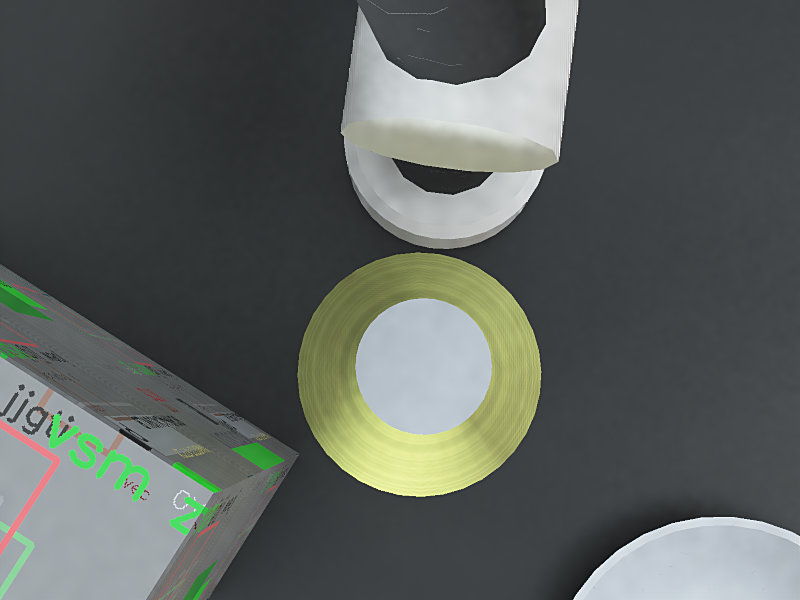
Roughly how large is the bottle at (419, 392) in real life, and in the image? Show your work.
Real span ~ 6.4 cm
Endpoints: (419, 253), (419, 496)
Apparent span = 496 - 253 = 243 px
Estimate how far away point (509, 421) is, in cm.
31.6
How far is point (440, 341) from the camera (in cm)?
27.1
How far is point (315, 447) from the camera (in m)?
0.463
